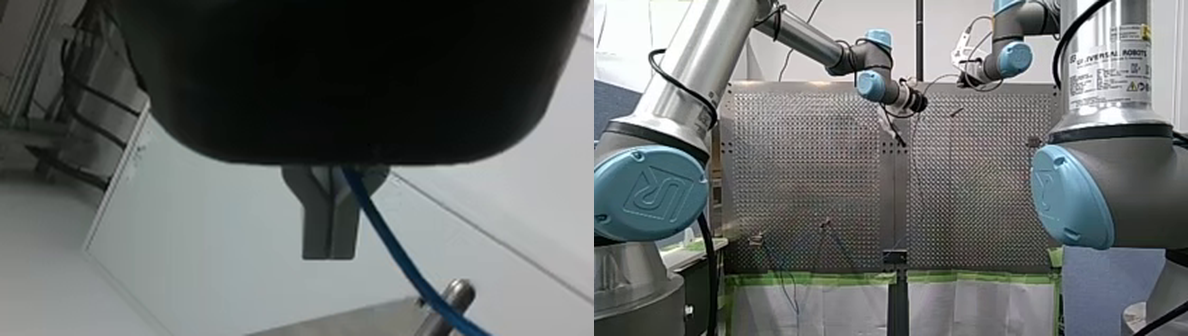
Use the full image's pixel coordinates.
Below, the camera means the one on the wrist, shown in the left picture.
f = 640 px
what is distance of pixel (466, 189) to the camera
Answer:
141.4 centimeters
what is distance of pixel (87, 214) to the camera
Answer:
200.8 centimeters
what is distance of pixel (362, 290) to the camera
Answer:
131.3 centimeters
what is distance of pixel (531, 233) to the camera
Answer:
132.3 centimeters
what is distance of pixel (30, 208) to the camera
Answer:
186.1 centimeters
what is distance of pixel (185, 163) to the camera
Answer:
160.8 centimeters
